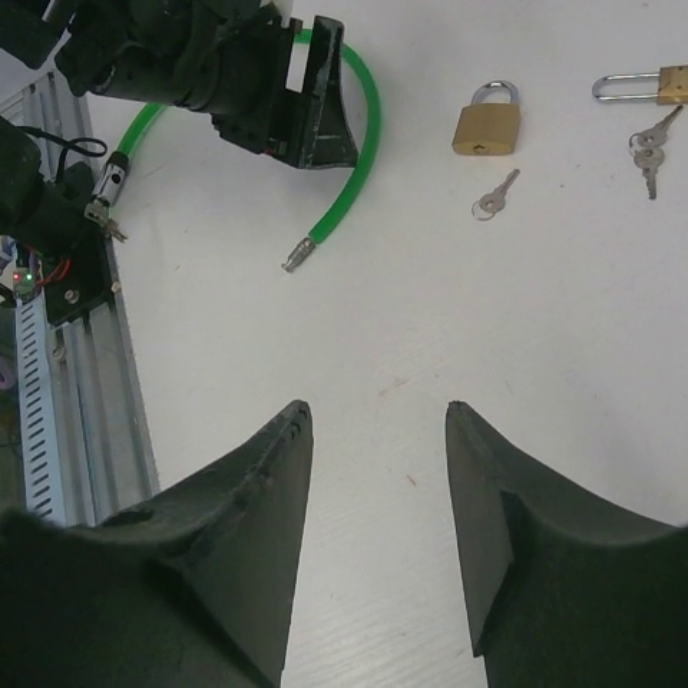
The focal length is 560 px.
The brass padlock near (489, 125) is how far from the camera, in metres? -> 0.440 metres
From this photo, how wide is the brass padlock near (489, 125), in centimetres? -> 4.8 centimetres
